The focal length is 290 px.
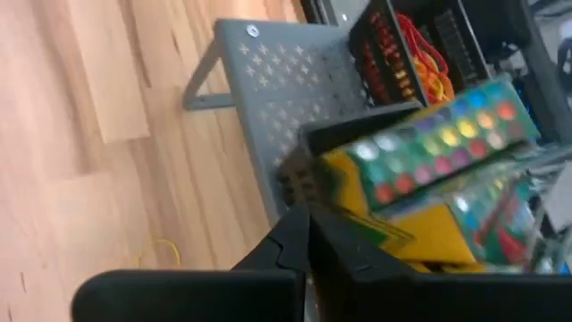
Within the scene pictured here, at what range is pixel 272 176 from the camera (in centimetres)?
18.6

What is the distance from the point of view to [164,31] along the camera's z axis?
318mm

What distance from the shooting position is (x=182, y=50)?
323 millimetres

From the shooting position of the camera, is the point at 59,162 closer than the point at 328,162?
No

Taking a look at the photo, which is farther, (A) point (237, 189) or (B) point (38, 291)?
(A) point (237, 189)

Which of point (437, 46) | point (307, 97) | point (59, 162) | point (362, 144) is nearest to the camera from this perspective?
point (362, 144)

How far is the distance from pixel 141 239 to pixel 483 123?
271mm

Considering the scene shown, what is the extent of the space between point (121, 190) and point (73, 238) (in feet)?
0.170

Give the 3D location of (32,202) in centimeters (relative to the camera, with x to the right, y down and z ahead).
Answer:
(-20.1, 3.2, 23.0)

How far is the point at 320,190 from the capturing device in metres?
0.144

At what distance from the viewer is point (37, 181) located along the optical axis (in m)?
0.234

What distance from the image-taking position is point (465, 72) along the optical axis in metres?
0.261

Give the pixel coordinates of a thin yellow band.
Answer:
(161,250)

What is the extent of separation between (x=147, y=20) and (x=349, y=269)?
0.345 meters

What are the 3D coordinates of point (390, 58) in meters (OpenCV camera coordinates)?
(0.079, -0.077, 0.213)

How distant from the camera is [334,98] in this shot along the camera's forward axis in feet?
0.754

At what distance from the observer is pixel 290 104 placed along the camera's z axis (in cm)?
20.6

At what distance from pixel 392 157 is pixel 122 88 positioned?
0.873 ft
